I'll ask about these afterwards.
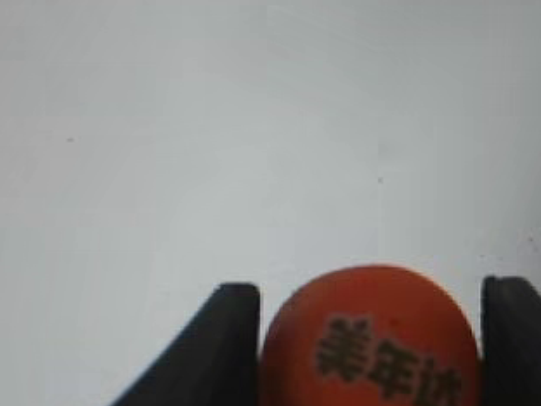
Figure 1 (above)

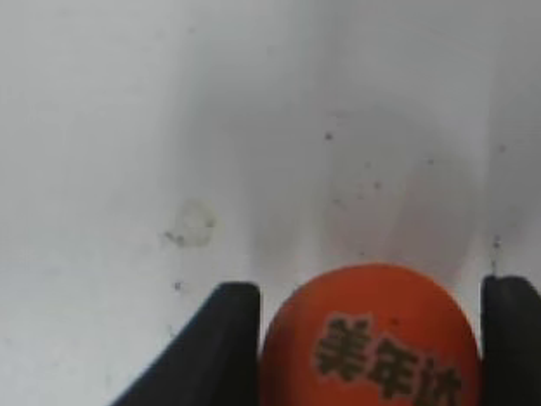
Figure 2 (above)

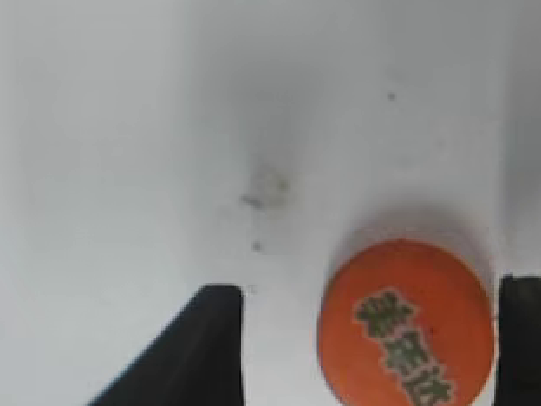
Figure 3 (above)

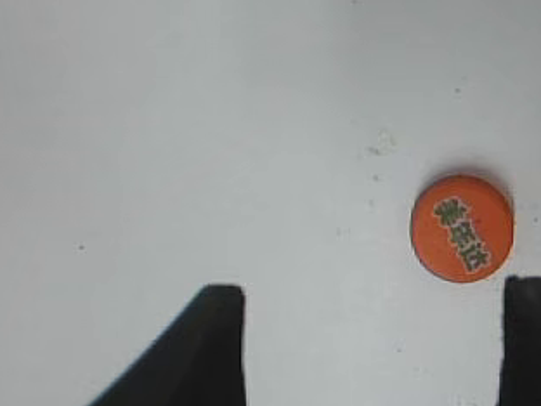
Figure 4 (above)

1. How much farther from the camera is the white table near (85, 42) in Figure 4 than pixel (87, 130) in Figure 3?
11.1 centimeters
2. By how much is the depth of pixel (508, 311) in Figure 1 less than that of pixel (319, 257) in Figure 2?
3.1 centimeters
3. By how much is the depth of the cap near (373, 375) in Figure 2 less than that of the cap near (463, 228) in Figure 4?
12.8 centimeters
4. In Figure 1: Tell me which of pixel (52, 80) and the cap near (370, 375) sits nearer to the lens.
the cap near (370, 375)
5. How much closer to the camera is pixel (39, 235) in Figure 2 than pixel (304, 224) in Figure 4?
10.9 centimeters
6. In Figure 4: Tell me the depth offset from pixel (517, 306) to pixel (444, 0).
11.7 centimeters
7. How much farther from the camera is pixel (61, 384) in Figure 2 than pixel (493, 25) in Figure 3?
2.5 centimeters
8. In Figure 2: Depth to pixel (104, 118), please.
13.3 centimeters
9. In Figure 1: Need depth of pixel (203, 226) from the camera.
27.8 centimeters
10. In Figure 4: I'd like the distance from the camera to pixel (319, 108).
23.9 centimeters
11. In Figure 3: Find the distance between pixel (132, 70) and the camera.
13.5 centimeters
